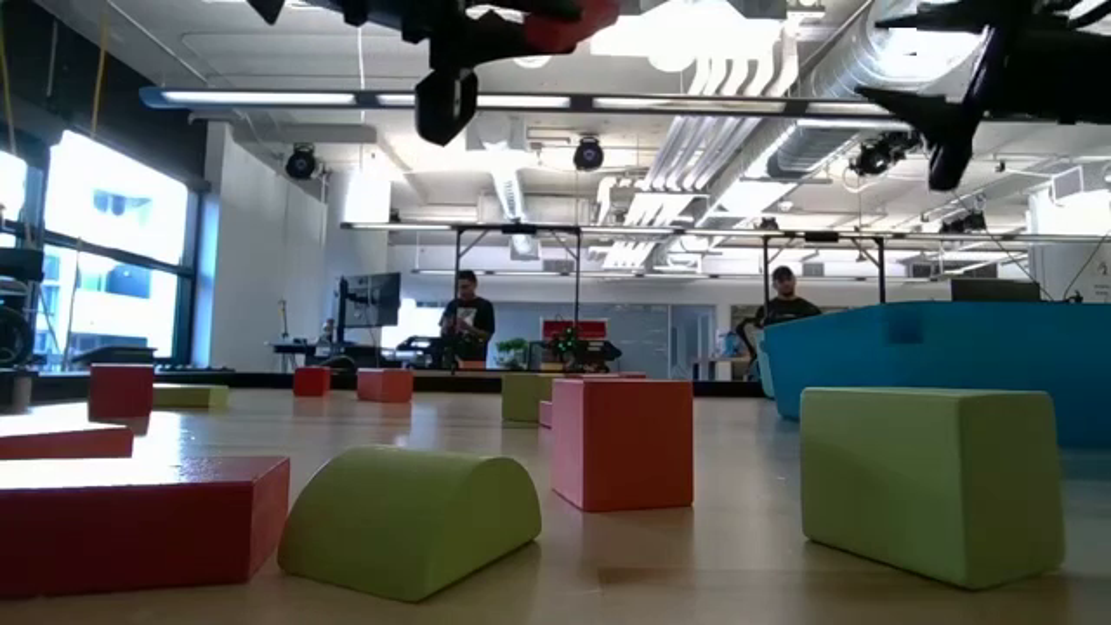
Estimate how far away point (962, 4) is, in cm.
41.9
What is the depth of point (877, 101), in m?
0.465
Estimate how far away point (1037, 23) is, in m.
0.413
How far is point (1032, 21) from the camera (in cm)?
41.6
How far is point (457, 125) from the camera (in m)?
0.418
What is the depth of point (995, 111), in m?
0.417
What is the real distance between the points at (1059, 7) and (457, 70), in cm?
44.8
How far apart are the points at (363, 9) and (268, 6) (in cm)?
7.0
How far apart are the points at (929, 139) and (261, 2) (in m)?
0.498
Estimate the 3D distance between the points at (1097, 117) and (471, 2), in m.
0.450
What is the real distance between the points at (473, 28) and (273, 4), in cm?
14.0
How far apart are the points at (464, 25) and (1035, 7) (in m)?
0.428
